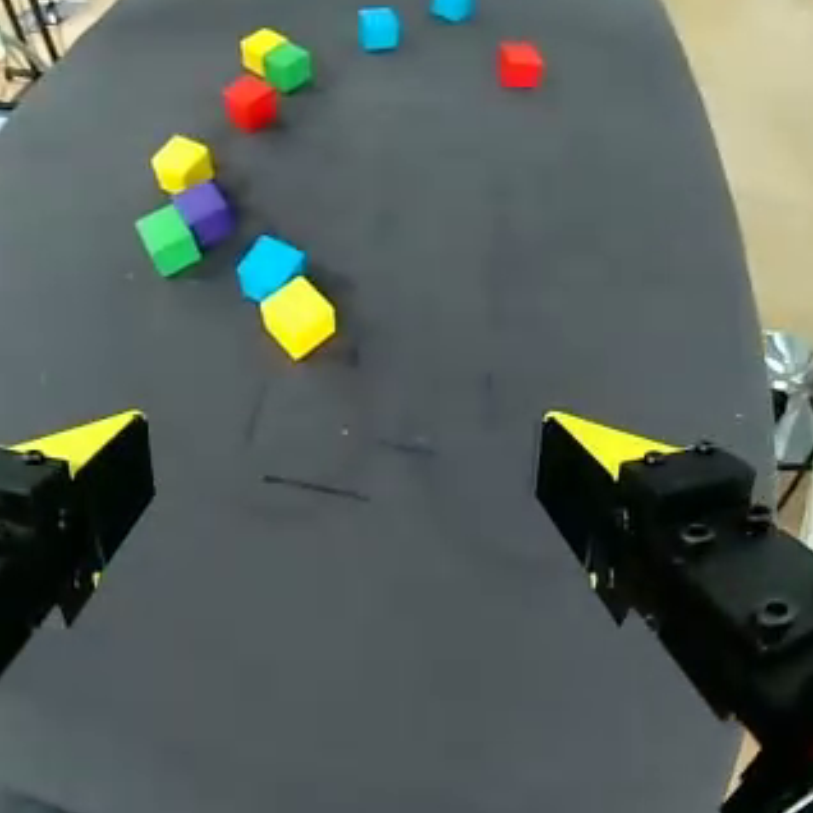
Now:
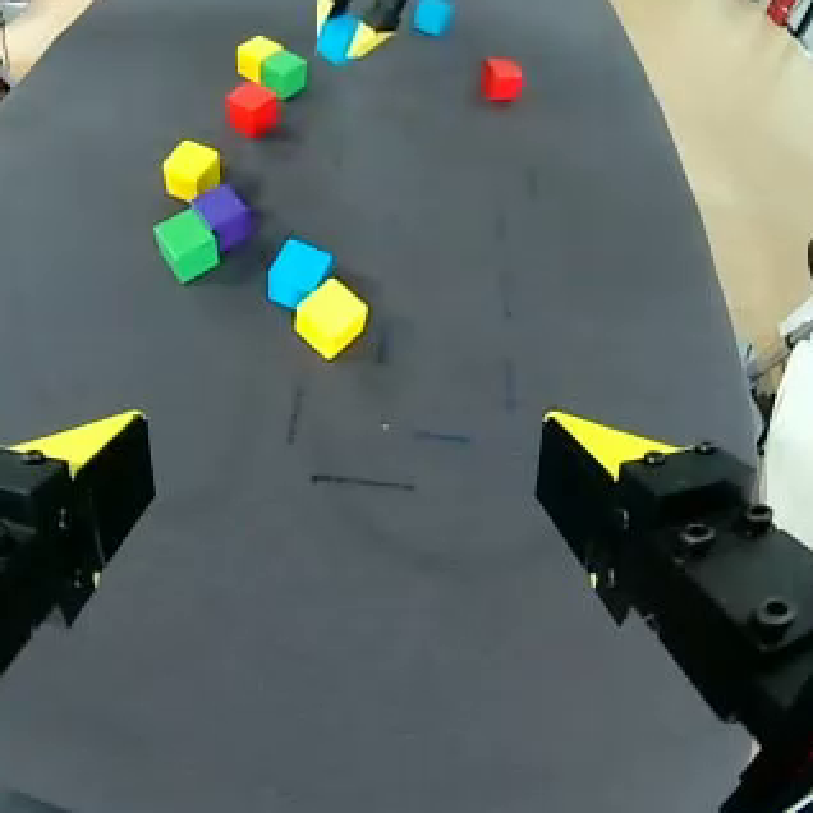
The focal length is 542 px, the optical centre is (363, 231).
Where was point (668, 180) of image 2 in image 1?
[701, 173]
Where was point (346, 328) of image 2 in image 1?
[314, 327]
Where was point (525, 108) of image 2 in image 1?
[546, 97]
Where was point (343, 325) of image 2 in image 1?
[310, 324]
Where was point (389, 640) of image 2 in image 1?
[325, 652]
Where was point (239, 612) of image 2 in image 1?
[180, 603]
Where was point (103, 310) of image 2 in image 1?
[90, 302]
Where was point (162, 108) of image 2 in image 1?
[166, 103]
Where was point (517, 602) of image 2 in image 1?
[469, 631]
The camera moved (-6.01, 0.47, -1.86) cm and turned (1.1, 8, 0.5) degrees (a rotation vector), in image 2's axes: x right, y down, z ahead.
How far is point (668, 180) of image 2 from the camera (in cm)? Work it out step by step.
In image 1: (701, 173)
Lens distortion: too large to triangulate
Depth ≈ 47.7 cm
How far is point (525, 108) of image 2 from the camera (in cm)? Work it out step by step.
In image 1: (546, 97)
Lens distortion: too large to triangulate
Depth ≈ 50.8 cm
